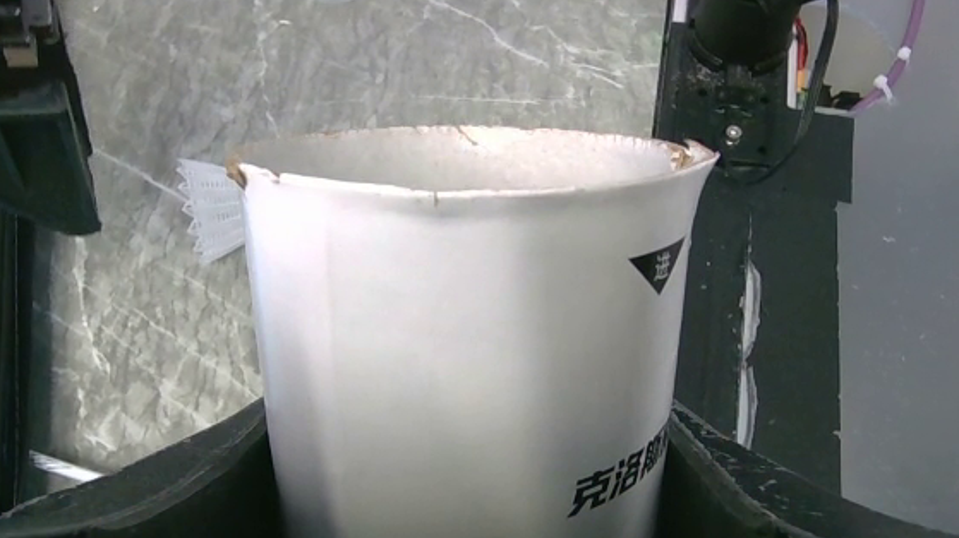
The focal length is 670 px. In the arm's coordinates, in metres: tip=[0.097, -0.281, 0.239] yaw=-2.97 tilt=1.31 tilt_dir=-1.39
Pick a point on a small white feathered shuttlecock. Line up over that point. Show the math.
Small white feathered shuttlecock: pixel (213, 196)
Spot straight below the gripper: (518, 522)
Error right in the image ≈ -0.203 m
Error up in the image ≈ 0.204 m
Image right, in the arm's axes = (cos(yaw), sin(yaw)) = (cos(-2.97), sin(-2.97)) = (-0.985, -0.171)
Image up, in the arm's axes = (-sin(yaw), cos(yaw)) = (0.171, -0.985)
Move = error right × image right + error up × image up = -0.203 × (-0.985, -0.171) + 0.204 × (0.171, -0.985) = (0.235, -0.166) m
Target = tip + move = (0.097, -0.281) + (0.235, -0.166) = (0.332, -0.447) m
Distance to move = √(0.235² + (-0.166)²) = 0.288 m
Lined up before moving (within 0.02 m)? 0.288 ≥ 0.02, so no
